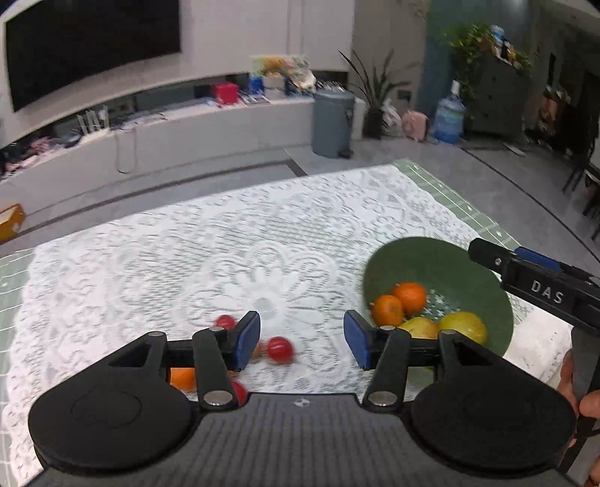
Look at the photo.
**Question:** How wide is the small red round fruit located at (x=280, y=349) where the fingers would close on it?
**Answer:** 2.9 centimetres

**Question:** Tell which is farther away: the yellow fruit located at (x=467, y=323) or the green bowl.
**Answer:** the green bowl

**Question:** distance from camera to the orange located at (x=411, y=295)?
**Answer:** 32.5 centimetres

